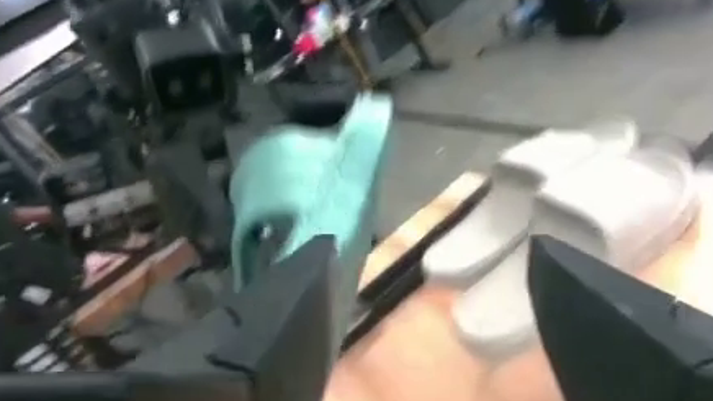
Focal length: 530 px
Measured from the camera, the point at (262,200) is 230 mm away.
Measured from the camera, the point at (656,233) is 403 mm away.
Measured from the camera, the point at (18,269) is 1771 mm away.
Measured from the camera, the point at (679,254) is 401 mm away.
